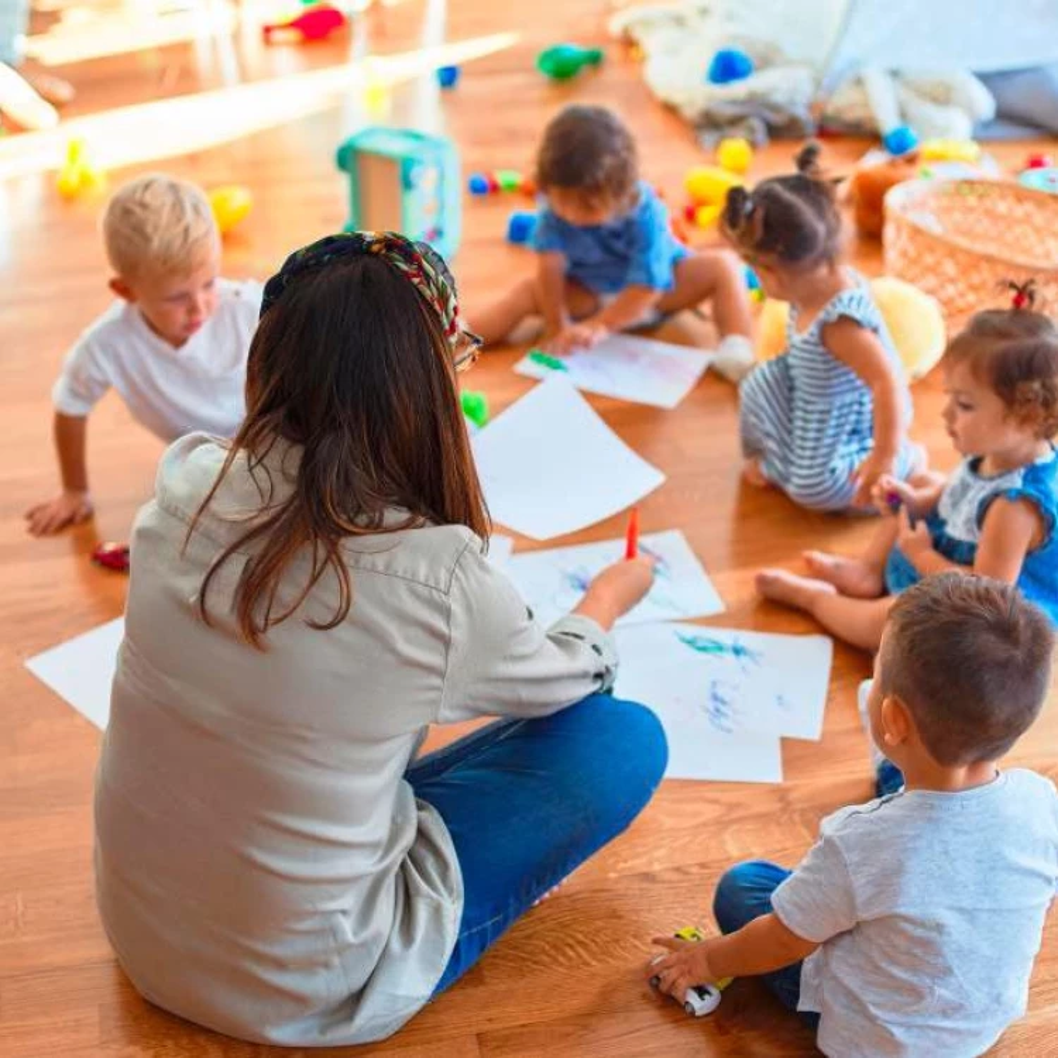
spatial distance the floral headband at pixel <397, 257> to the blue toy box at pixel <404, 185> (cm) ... 144
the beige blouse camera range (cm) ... 212
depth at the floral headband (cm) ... 207
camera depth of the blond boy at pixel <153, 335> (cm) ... 294
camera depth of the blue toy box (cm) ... 348
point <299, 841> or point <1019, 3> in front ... point <299, 841>
